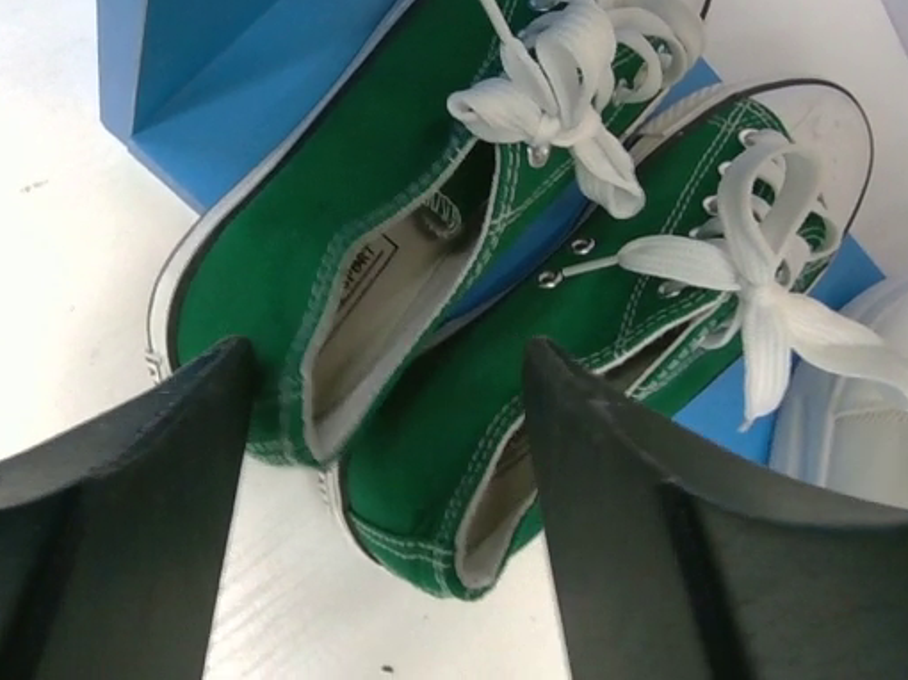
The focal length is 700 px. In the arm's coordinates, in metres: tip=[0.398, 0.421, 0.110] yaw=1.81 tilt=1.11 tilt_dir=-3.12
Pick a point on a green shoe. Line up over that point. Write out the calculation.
Green shoe: at (335, 257)
Where the gripper would land: (358, 356)
Error right in the image ≈ -0.008 m
Error up in the image ≈ 0.023 m
Image right, in the arm's axes = (cos(yaw), sin(yaw)) = (cos(1.81), sin(1.81)) = (-0.237, 0.972)
Image up, in the arm's axes = (-sin(yaw), cos(yaw)) = (-0.972, -0.237)
Move = error right × image right + error up × image up = -0.008 × (-0.237, 0.972) + 0.023 × (-0.972, -0.237) = (-0.020, -0.013) m
Target = tip + move = (0.398, 0.421) + (-0.020, -0.013) = (0.378, 0.408) m
Length of the move = √((-0.020)² + (-0.013)²) = 0.024 m
Already lined up (within 0.02 m)? 0.024 ≥ 0.02, so no
